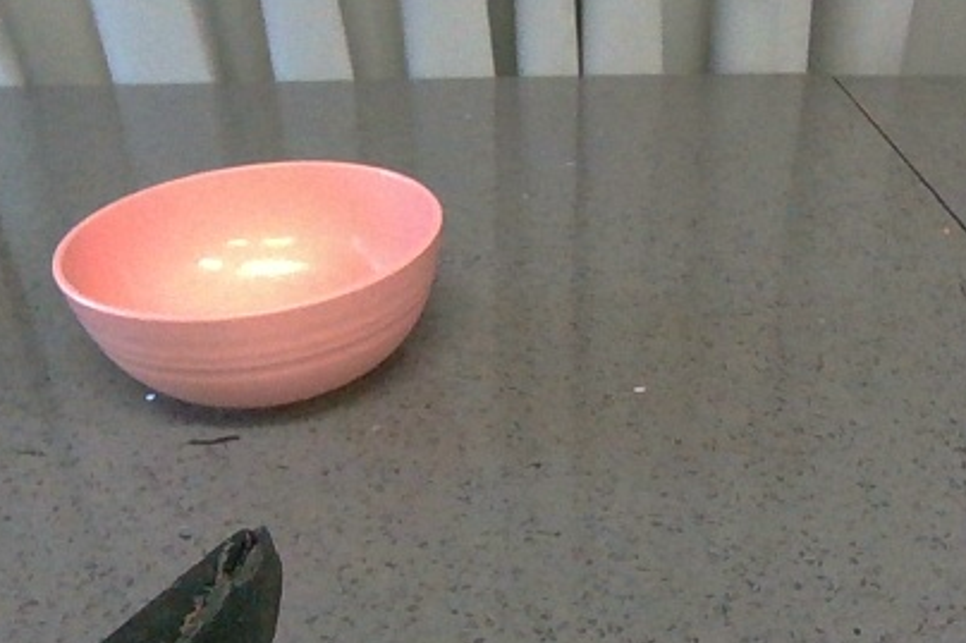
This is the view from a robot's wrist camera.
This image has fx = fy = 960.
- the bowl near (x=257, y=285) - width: 12 centimeters
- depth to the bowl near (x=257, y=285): 40 centimeters
